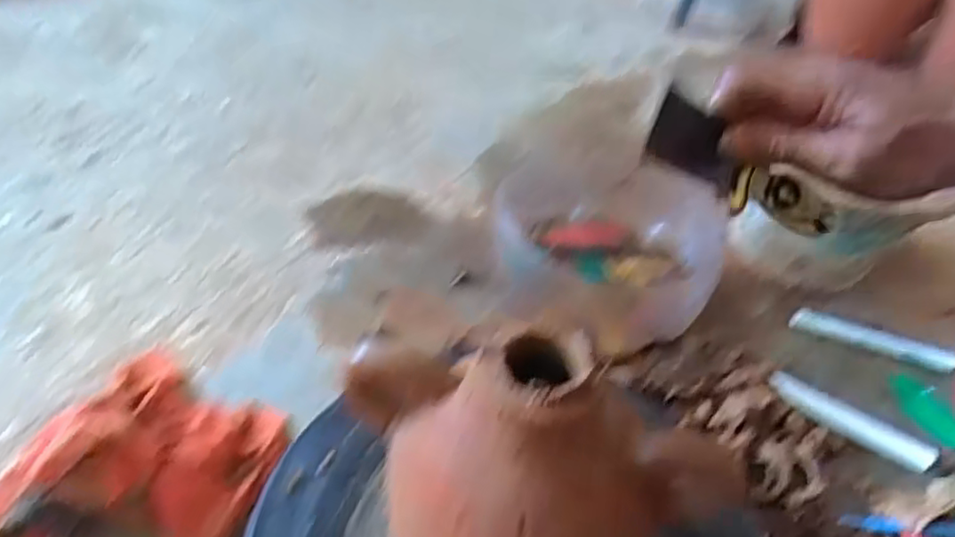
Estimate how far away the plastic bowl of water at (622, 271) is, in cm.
75.2
